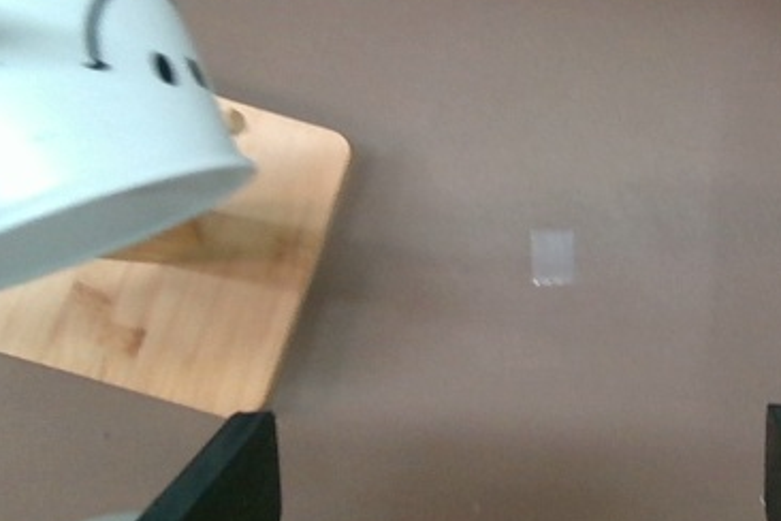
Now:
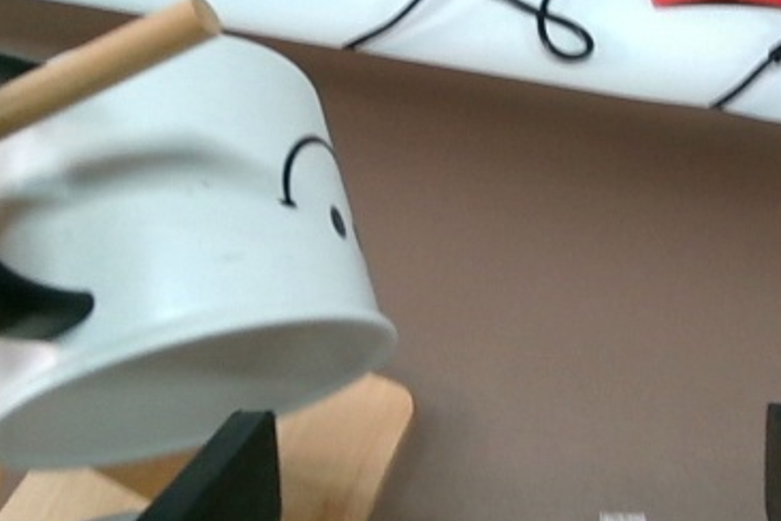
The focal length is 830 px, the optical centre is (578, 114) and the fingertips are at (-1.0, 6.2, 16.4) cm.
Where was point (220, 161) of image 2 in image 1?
[10, 33]
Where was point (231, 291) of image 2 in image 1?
[52, 169]
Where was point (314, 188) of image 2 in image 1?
[131, 37]
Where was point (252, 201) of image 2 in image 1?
[56, 71]
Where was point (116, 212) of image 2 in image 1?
out of view
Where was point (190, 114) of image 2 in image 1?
out of view
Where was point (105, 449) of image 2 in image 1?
[11, 276]
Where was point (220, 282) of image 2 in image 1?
[38, 162]
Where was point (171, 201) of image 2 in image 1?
out of view
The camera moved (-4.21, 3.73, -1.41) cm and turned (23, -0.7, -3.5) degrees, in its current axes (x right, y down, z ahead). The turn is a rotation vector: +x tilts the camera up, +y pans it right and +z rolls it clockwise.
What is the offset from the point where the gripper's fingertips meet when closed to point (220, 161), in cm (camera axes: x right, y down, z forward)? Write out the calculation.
In image 1: (10, 33)
Lens distortion: small
With the camera's turn undone = (10, 33) rotated by (-23, 0.7, 3.5) degrees = (1, 337)
Parallax in x = 1 - 220 = -219 px
Pixels from centre = 1 - 578 = -577 px
Depth = (focal length * move right - pixels from centre * move ahead) / parallax = (830 * (-4.21) - (-577) * (-1.41)) / (-219) = (-3494.3 - 813.57) / (-219) = -4307.87 / (-219) = 19.7 cm
Right of the camera = (x - centre x) * depth / focal length = (220 - 578) * 19.7 / 830 = -8.5 cm
Down from the camera = (y - centre y) * depth / focal length = (161 - 114) * 19.7 / 830 = 1.1 cm
Offset = (right, down, depth) - fingertips = (-8.5, 1.1, 19.7) - (-1.0, 6.2, 16.4) = (-7.5, -5.1, 3.3) cm
Between the fingers? no
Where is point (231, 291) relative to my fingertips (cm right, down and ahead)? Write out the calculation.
In image 1: (52, 169)
Lens distortion: small
With the camera's turn undone = (52, 169) rotated by (-23, 0.7, 3.5) degrees = (-3, 493)
Parallax in x = -3 - 231 = -234 px
Pixels from centre = -3 - 578 = -581 px
Depth = (focal length * move right - pixels from centre * move ahead) / parallax = (830 * (-4.21) - (-581) * (-1.41)) / (-234) = (-3494.3 - 819.21) / (-234) = -4313.51 / (-234) = 18.4 cm
Right of the camera = (x - centre x) * depth / focal length = (231 - 578) * 18.4 / 830 = -7.7 cm
Down from the camera = (y - centre y) * depth / focal length = (291 - 114) * 18.4 / 830 = 3.9 cm
Offset = (right, down, depth) - fingertips = (-7.7, 3.9, 18.4) - (-1.0, 6.2, 16.4) = (-6.7, -2.3, 2.0) cm
Between the fingers? no
